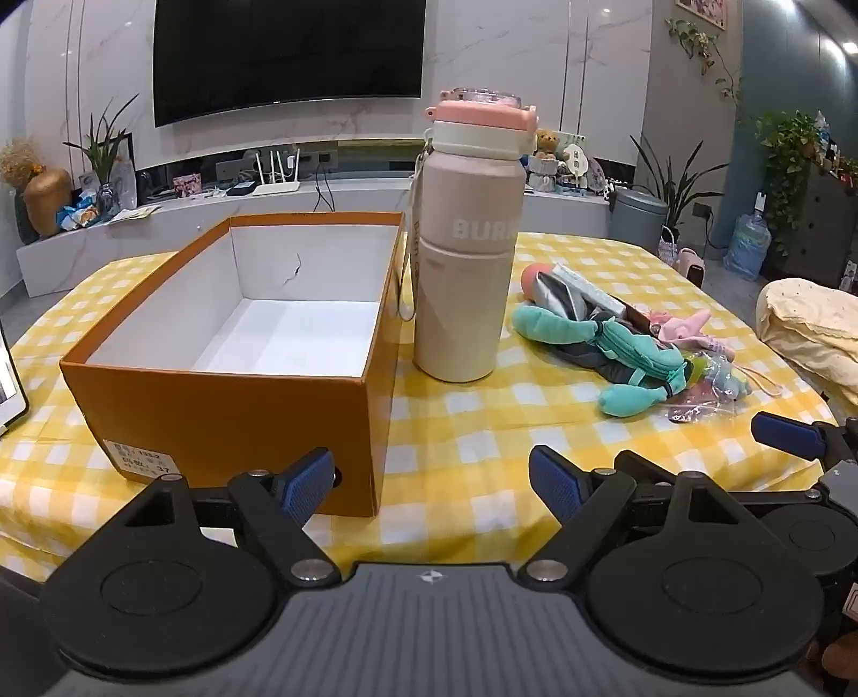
- with the bottle at pixel (468,241) as reference, is the small bagged toy at pixel (718,382) up or down in the image
- Down.
- To be centred horizontally in the shot, must the teal plush at pixel (596,337) move to the right or to the left?
- Left.
- To reach the bottle at pixel (468,241), which way would the orange box at pixel (241,342) need to slide across the image, right or left?
- Right.
- Is the bottle at pixel (468,241) more than 4 centimetres in width?
- Yes.
